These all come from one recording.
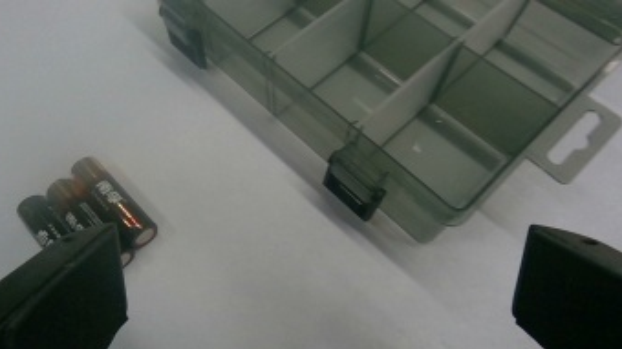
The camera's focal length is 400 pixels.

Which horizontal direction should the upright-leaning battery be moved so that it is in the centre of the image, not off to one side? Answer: right
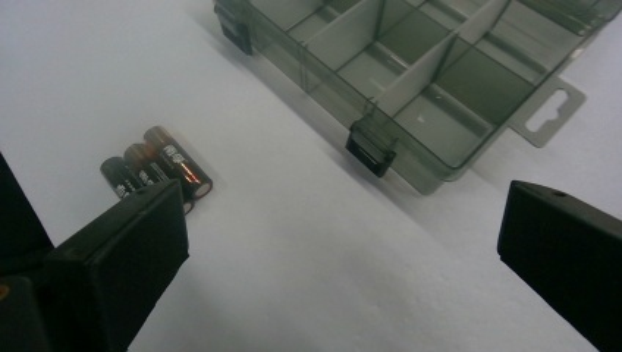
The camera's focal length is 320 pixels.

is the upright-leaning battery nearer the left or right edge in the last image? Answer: left
